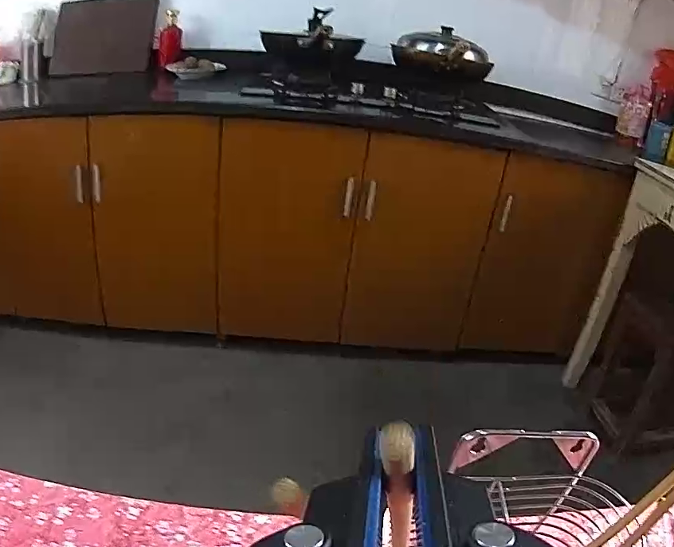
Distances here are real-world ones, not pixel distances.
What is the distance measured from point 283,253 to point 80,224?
0.625 metres

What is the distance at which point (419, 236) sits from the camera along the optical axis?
1370mm

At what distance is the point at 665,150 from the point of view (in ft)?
5.187

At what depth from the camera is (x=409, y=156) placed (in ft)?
4.134

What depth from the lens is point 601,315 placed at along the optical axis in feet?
4.566

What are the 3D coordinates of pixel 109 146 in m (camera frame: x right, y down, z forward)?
(-0.625, -0.351, 1.211)

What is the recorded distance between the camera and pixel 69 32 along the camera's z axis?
1.492m

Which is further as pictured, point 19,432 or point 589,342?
point 589,342

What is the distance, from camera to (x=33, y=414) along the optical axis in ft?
3.783

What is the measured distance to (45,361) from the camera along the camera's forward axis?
53.47 inches

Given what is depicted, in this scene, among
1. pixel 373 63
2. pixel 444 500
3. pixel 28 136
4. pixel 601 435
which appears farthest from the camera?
pixel 373 63

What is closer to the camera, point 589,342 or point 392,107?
point 392,107

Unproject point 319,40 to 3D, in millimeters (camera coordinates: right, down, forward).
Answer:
(-61, -631, 1227)

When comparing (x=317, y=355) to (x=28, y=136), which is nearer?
(x=28, y=136)

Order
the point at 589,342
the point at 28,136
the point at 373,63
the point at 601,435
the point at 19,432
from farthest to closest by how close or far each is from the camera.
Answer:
the point at 373,63
the point at 589,342
the point at 601,435
the point at 28,136
the point at 19,432

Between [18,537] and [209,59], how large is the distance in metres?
1.671

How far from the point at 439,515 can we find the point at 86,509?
363 mm

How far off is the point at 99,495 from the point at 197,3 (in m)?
1.705

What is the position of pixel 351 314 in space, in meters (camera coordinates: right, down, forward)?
(0.045, 0.126, 1.497)

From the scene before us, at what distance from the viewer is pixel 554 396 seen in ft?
4.857

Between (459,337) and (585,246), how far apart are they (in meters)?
0.505

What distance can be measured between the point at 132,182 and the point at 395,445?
1.328 metres

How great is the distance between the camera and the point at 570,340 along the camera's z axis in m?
1.577
